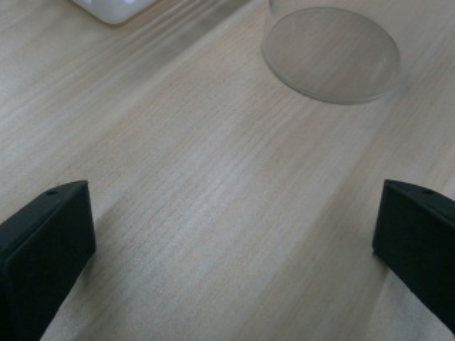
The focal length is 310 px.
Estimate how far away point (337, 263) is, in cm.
9.6
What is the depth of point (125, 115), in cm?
12.2
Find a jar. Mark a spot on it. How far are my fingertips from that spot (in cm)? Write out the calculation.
Where the fingertips would meet: at (235, 191), depth ≈ 11.4 cm
Jar: at (332, 54), depth ≈ 13.9 cm
Ahead = object depth − fingertip depth = 13.9 − 11.4 = 2.5 cm
Right of the fingertips ≈ 4.6 cm
Down from the fingertips ≈ -6.0 cm
Distance = √(ahead² + right² + down²) = √(2.5² + 4.6² + (-6.0)²) = 8.0 cm
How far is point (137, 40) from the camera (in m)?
0.143
